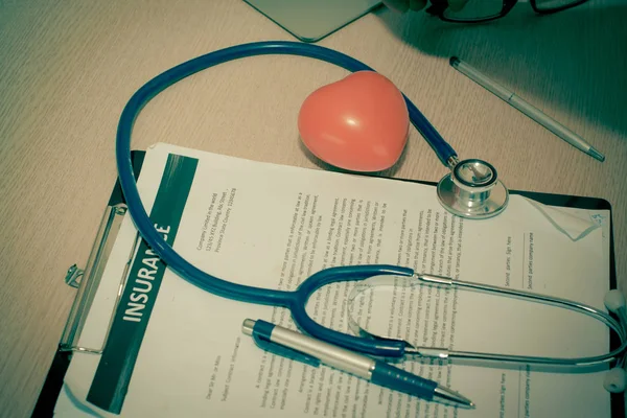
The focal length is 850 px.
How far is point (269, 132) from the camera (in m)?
0.558
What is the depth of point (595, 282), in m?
0.501
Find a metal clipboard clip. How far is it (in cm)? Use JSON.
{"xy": [93, 280], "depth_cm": 50.5}
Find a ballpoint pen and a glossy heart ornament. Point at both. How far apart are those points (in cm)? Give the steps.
Ballpoint pen: pixel (348, 363), depth: about 46.8 cm
Glossy heart ornament: pixel (355, 122), depth: about 50.7 cm
Offset across the image: about 13.7 cm
Depth offset = 50.7 - 46.8 = 3.9 cm
Total distance = sqrt(offset across the image^2 + depth offset^2) = sqrt(13.7^2 + 3.9^2) = 14.2 cm
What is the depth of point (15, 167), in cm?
54.4
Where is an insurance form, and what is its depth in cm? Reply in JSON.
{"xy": [306, 240], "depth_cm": 51.8}
